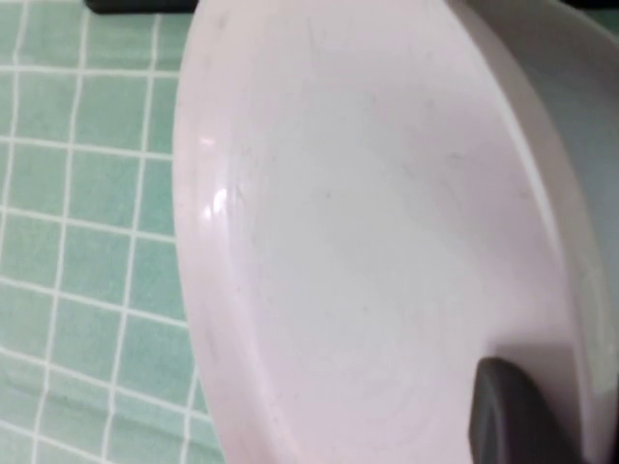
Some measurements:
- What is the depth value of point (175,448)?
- 12.1 inches
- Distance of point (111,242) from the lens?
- 12.8 inches
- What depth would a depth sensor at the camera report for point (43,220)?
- 13.7 inches
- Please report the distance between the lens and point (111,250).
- 12.8 inches
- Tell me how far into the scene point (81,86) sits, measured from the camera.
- 13.2 inches
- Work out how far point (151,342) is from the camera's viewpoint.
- 12.3 inches
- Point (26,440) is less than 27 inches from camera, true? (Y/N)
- Y
